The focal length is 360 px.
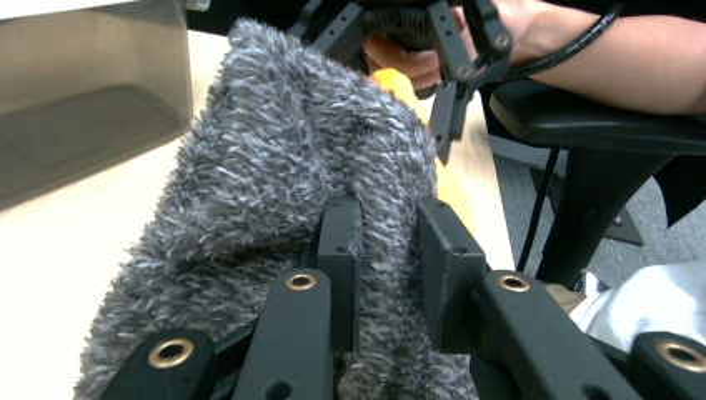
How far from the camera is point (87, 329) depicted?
0.195 meters

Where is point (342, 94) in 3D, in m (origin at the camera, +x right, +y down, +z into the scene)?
(-0.003, -0.028, 0.094)

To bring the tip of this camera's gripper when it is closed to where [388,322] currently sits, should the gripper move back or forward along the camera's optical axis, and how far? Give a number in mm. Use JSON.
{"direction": "back", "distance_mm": 27}

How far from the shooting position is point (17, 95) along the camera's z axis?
0.211 metres

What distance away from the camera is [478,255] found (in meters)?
0.074

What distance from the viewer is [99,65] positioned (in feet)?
0.774

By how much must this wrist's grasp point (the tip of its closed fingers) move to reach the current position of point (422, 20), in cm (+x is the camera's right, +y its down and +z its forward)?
(2.7, -10.3, 7.9)

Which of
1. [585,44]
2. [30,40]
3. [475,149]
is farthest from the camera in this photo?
[475,149]

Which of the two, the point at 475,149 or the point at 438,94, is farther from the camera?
the point at 475,149

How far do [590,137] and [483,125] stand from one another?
0.357ft

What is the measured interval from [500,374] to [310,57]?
3.24 inches

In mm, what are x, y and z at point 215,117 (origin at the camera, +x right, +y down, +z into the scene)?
(-33, -20, 87)

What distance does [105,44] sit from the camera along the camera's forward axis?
0.232 metres

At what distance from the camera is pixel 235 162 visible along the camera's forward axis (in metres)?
0.084

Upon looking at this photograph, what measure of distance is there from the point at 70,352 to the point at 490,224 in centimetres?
28.6

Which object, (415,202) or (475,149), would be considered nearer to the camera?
(415,202)

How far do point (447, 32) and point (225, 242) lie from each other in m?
0.151

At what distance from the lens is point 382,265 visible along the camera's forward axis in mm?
90

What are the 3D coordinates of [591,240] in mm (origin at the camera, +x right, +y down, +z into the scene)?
(312, 53, 469)

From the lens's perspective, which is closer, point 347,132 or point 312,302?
point 312,302

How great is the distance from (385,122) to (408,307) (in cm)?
4.7

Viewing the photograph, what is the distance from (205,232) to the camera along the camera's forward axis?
0.082 m

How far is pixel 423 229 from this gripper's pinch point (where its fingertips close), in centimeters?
2.4

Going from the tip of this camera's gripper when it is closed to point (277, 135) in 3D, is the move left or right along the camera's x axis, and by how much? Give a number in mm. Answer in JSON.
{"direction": "left", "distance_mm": 28}

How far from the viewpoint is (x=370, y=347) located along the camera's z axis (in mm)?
87

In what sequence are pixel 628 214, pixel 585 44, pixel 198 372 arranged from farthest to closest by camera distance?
pixel 628 214, pixel 585 44, pixel 198 372

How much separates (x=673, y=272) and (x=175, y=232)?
0.429 meters
